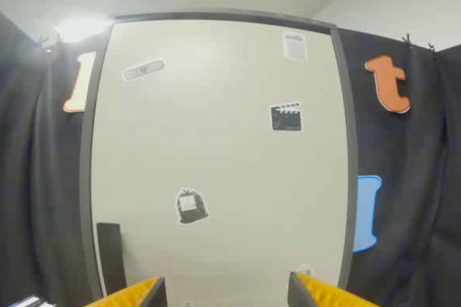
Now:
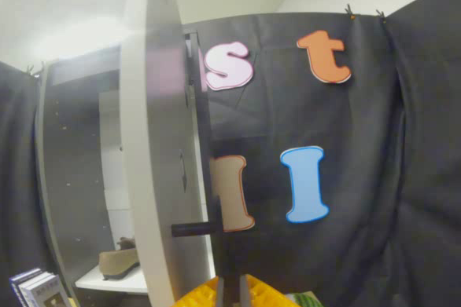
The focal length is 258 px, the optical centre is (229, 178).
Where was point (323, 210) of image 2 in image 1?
[372, 241]
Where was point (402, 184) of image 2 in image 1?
[438, 216]
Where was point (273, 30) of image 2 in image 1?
[341, 46]
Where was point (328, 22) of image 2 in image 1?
[390, 48]
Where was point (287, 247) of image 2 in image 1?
hidden
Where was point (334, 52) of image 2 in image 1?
[397, 80]
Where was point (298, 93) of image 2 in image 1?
[362, 117]
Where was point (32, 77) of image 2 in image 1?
[43, 50]
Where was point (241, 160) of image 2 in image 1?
hidden
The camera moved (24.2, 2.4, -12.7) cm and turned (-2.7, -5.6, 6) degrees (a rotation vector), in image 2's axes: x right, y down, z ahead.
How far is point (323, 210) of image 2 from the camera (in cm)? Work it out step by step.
Match in image 1: (372, 241)
Lens distortion: too large to triangulate
Estimated depth ≈ 83.6 cm
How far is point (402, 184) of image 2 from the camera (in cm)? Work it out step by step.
Match in image 1: (438, 216)
Lens distortion: too large to triangulate
Estimated depth ≈ 77.5 cm
